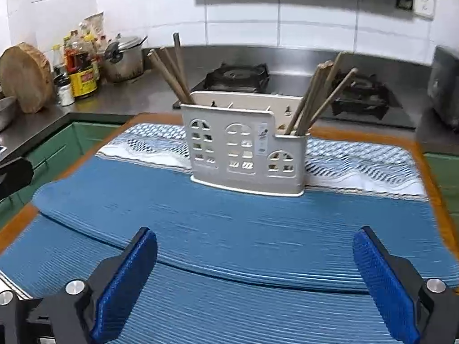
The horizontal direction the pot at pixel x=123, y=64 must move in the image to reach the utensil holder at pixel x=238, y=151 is right.
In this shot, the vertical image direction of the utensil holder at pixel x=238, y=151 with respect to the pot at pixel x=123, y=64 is down.
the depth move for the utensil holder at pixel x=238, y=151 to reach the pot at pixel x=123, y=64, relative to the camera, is farther
